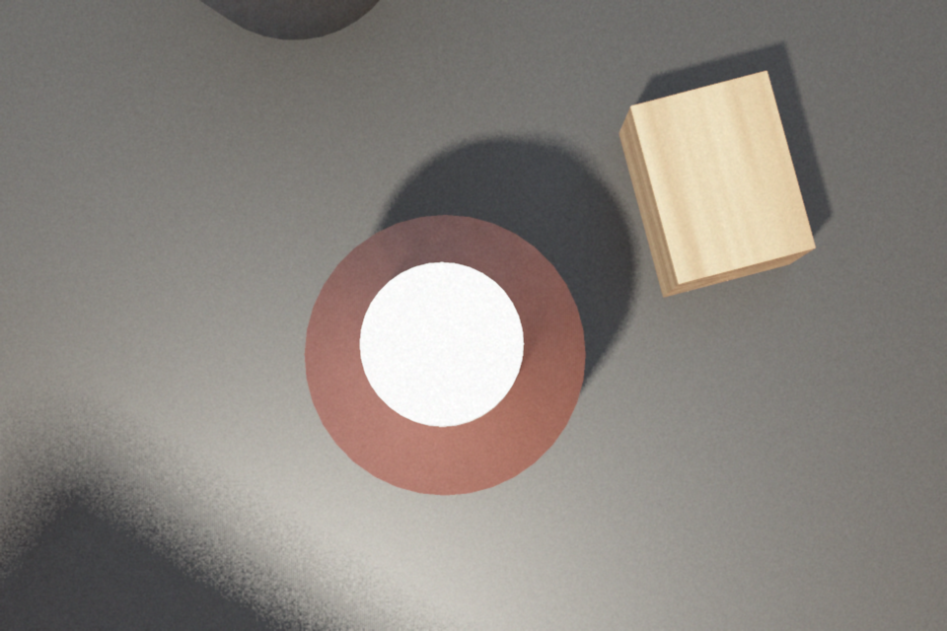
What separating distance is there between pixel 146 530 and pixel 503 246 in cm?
14.5

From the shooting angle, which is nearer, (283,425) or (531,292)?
(531,292)

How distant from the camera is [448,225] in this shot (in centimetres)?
43.9

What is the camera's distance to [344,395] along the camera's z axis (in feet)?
1.408

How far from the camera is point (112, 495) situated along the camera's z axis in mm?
532

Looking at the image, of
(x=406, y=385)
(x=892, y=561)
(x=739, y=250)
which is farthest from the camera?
(x=892, y=561)

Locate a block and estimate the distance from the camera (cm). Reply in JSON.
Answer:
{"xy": [715, 183], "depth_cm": 49.6}

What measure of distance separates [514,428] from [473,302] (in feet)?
0.119

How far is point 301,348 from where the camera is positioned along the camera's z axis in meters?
0.535

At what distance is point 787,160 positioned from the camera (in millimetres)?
496

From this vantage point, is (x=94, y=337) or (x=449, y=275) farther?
(x=94, y=337)

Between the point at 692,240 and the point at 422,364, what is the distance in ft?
0.374

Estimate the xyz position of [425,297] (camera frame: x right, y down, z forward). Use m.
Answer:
(-0.009, -0.003, 0.402)

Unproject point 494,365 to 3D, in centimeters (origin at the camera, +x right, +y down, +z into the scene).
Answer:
(0.4, 0.9, 40.1)

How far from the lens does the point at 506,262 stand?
43.1 cm

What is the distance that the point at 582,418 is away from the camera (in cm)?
53.3

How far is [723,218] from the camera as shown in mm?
495

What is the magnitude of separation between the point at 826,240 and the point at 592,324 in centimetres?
6.1
